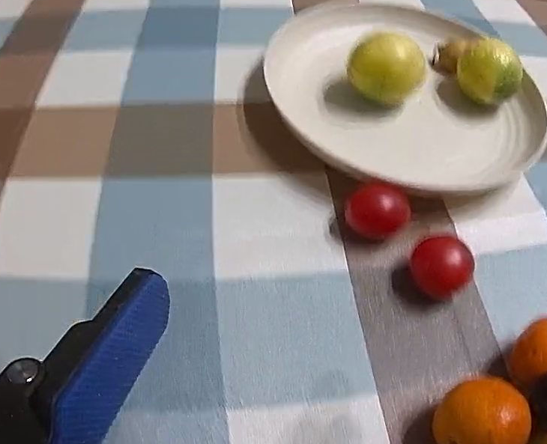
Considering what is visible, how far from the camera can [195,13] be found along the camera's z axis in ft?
1.371

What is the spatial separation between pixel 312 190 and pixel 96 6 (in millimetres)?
319

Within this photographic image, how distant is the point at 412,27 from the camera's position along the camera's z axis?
392 millimetres

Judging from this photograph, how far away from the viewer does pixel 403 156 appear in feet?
1.031

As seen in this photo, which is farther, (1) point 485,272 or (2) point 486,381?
(1) point 485,272

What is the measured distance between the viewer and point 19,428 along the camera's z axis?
0.203 feet

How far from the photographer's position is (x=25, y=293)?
9.64 inches

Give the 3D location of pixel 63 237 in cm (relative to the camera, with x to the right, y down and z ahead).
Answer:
(-13.2, 1.4, 26.8)

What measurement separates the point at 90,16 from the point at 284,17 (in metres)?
0.202

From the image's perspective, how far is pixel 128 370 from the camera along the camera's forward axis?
0.094 metres

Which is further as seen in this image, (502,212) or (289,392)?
(502,212)

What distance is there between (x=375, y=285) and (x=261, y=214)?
0.081 metres

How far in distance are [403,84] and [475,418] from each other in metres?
0.231

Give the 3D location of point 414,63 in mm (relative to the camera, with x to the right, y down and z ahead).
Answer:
(100, -113, 305)

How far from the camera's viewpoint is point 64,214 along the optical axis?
27.7 cm

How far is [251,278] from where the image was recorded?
0.853 ft

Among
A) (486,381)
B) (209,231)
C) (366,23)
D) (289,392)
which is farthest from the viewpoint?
(366,23)

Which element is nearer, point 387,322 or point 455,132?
point 387,322

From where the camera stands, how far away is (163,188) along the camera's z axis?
294mm

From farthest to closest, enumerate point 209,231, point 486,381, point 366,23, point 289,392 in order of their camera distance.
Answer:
1. point 366,23
2. point 209,231
3. point 289,392
4. point 486,381

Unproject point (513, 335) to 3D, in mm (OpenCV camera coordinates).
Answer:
(134, 71, 235)

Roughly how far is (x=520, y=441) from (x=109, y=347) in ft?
0.575

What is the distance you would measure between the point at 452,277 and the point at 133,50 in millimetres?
321
